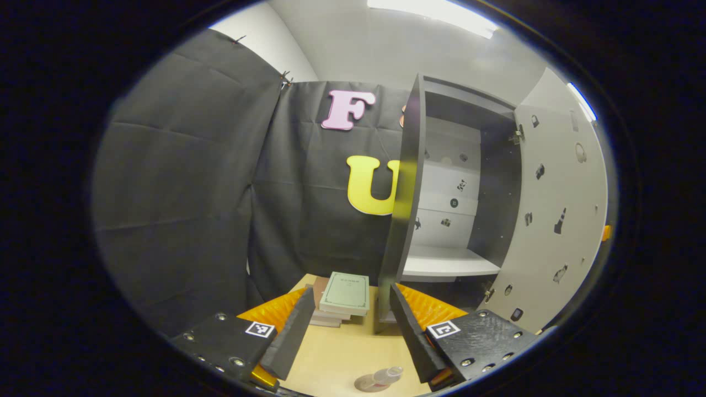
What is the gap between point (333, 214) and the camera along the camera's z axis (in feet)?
2.863

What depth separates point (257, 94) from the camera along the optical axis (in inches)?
28.64

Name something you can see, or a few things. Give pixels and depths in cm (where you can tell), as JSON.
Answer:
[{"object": "bare white shelf", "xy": [444, 267], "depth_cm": 44.4}, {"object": "table", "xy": [336, 353]}, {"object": "small clear bottle", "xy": [388, 375]}, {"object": "cabinet", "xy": [405, 193]}, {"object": "round coaster", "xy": [365, 384]}]

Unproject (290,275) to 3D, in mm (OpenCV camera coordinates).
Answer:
(-356, 485, 892)

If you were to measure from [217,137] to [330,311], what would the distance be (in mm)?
939

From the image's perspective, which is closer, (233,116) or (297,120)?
(233,116)

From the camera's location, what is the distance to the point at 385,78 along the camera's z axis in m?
1.725

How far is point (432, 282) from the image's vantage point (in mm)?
659

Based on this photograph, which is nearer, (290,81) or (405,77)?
(290,81)

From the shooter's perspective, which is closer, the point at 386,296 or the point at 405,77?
the point at 386,296

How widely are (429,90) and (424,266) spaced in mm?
596

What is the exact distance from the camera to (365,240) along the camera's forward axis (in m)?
0.866

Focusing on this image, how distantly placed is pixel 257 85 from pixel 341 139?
2.190ft

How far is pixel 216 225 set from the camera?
62.3cm

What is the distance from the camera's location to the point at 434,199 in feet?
2.175

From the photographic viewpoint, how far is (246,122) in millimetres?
721

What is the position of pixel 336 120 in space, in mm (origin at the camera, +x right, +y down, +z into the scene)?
(-88, -530, 908)

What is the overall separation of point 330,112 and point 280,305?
1060 mm
